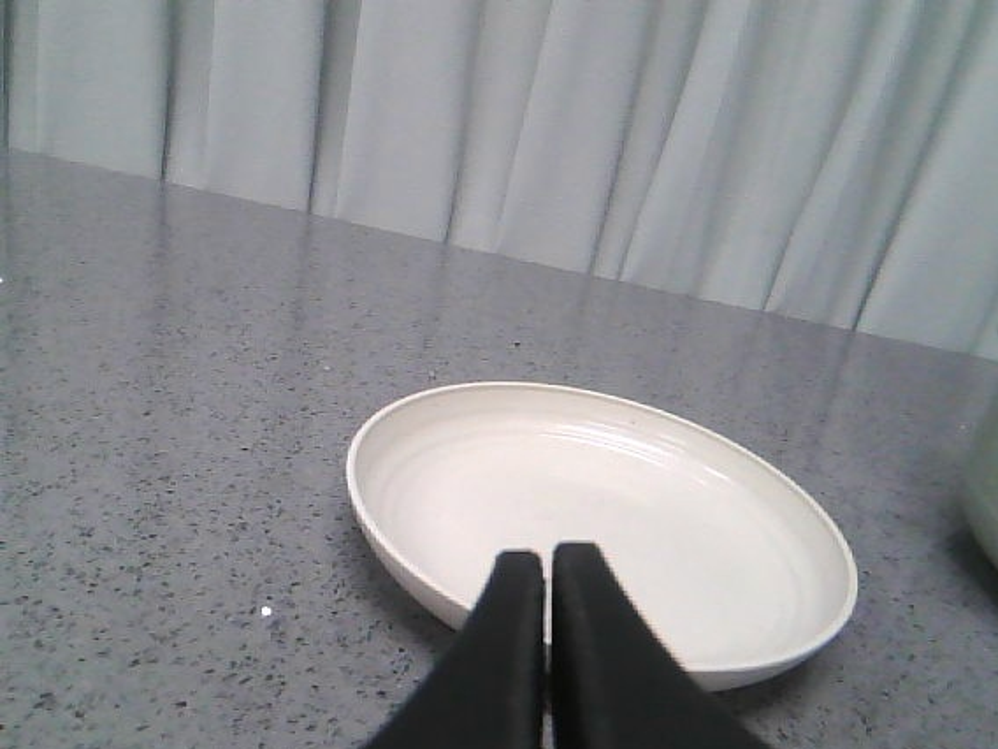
(1) how much to nudge the hand left or right for the white plate at (598, 510)
Use inches. Return JSON. Positive means right.
Solution: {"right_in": 1.1}
(2) From where this photo was taken, how far away is the white plate at (598, 510), in inches? Return JSON.
Solution: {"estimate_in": 14.4}
